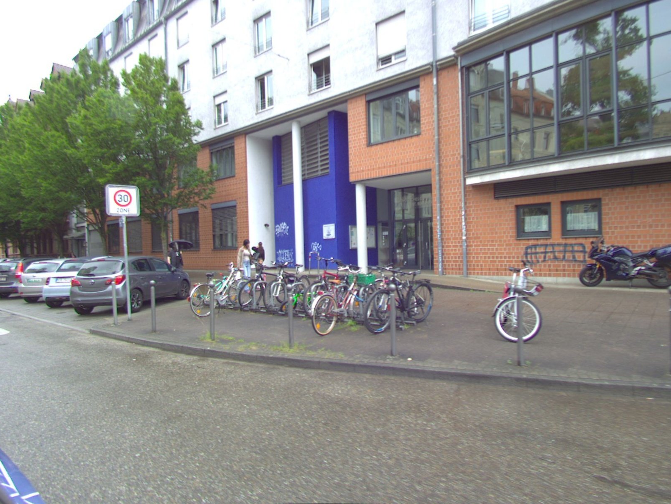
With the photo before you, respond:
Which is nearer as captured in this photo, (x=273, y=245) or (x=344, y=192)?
(x=344, y=192)

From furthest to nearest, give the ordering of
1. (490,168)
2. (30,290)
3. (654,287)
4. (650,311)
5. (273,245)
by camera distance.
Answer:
(273,245), (30,290), (490,168), (654,287), (650,311)

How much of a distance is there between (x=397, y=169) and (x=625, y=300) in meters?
8.69

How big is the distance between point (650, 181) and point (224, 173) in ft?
61.0

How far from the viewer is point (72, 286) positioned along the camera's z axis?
419 inches

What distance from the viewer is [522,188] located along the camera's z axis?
41.9 ft

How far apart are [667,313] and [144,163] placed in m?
18.0

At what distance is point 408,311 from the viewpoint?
24.8ft

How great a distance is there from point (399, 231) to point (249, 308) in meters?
11.1

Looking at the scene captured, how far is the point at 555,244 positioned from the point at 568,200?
1.27 m

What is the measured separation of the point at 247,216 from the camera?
70.1ft

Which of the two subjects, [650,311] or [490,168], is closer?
[650,311]

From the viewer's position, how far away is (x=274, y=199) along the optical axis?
2174 centimetres

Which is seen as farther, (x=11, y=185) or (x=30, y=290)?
(x=11, y=185)

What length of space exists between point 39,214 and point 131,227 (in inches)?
221

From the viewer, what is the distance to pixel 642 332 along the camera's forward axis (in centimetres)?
599

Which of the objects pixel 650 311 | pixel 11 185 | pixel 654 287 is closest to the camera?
pixel 650 311

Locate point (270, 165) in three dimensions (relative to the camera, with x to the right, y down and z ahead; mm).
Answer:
(-3528, -4555, 22613)

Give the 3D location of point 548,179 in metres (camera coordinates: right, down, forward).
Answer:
(6.20, -2.06, 12.31)

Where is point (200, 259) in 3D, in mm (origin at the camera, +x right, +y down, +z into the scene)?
(-7892, 440, 24235)

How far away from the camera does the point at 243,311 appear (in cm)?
934

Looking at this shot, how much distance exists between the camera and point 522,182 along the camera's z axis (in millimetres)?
12797

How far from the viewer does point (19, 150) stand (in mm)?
26615
